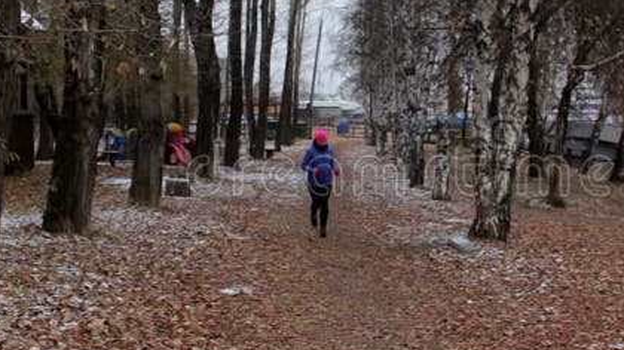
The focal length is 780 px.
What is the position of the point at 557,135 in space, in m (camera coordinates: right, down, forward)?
(7.27, -1.16, 22.27)

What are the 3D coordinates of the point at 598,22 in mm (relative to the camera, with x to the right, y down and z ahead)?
(6296, -3362, 16423)

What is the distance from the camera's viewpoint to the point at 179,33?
7.44 m

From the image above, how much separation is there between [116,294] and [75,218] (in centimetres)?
281

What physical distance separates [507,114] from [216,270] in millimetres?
4695

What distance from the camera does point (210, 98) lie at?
19535mm

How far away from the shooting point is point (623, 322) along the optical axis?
6.99m

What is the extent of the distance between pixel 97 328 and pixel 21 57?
2185 mm

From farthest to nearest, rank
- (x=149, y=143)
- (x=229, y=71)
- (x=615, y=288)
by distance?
(x=229, y=71)
(x=149, y=143)
(x=615, y=288)

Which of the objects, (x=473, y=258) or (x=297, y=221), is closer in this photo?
(x=473, y=258)

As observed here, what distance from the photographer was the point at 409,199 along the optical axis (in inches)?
698

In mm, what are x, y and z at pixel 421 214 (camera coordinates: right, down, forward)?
(2117, 762, 14885)

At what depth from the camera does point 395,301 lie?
27.3 ft

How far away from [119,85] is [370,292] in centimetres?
1048

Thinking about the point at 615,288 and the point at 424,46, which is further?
the point at 424,46

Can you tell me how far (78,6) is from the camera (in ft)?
17.0

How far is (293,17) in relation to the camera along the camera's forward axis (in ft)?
108

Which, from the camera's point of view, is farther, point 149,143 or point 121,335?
point 149,143

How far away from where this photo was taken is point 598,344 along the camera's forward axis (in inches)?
253

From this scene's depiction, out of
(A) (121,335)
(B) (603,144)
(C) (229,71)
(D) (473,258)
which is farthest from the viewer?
(B) (603,144)

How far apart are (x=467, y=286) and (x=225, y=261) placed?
10.1 ft

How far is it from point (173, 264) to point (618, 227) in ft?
28.8

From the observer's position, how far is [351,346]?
22.0 feet
